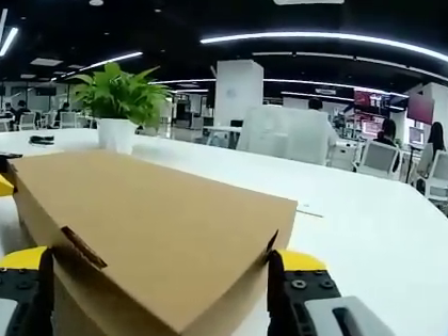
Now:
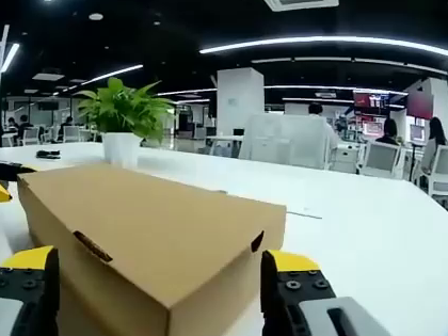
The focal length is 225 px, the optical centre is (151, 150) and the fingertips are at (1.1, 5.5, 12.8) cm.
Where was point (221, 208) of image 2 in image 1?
[230, 203]
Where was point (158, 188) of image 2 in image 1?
[159, 178]
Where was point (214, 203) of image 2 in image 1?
[223, 197]
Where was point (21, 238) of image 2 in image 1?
[11, 227]
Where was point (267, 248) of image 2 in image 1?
[276, 246]
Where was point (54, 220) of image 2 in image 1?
[42, 212]
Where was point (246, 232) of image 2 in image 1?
[260, 232]
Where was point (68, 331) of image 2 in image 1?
[60, 330]
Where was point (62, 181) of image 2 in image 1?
[54, 169]
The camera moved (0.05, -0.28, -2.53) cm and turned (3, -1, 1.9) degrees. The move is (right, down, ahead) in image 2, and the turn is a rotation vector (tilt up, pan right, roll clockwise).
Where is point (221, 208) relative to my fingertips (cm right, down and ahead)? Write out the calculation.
Match in image 1: (230, 203)
Lens distortion: too large to triangulate
Depth ≈ 18.1 cm
Right of the camera ≈ 5.9 cm
Down from the camera ≈ 4.9 cm
From the fingertips = (right, down, depth) − fingertips = (5.9, 4.9, 18.1) − (1.1, 5.5, 12.8) = (4.8, -0.6, 5.3) cm
If I closed now, would that point be between the fingertips? no
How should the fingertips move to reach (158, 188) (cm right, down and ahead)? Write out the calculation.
Match in image 1: (159, 178)
Lens distortion: small
Without the rotation = (159, 178) rotated by (-3, 1, -1.9) degrees = (164, 190)
Shift in x = 164 − 158 = 6 px, too small to triangulate
Depth ≈ 24.7 cm
Right of the camera = (x − centre x) × depth / focal length = (158 − 151) × 24.7 / 225 = 0.8 cm
Down from the camera = (y − centre y) × depth / focal length = (188 − 150) × 24.7 / 225 = 4.2 cm
From the fingertips = (right, down, depth) − fingertips = (0.8, 4.2, 24.7) − (1.1, 5.5, 12.8) = (-0.3, -1.3, 11.9) cm
If I closed now, would that point be between the fingertips? no
